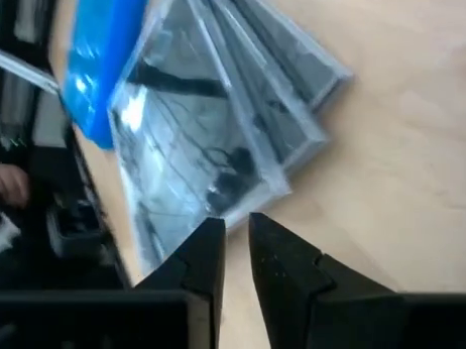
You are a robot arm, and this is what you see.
fingers-to-blue case at <110, 10> vertical offset, tool frame: Up: 8 centimetres.
fingertip plane to the blue case at <110, 10>: 22 centimetres.
the blue case at <110, 10> lateral offset from the gripper axis: Left: 9 centimetres.
